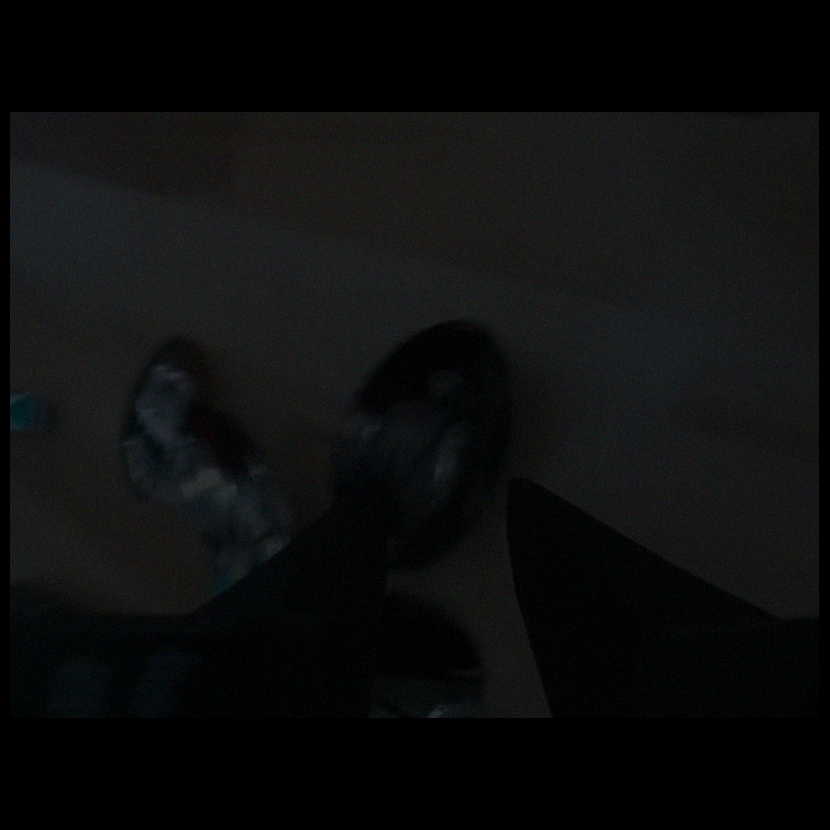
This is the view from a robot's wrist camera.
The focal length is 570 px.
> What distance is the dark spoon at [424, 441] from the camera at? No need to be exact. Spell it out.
Twelve centimetres.
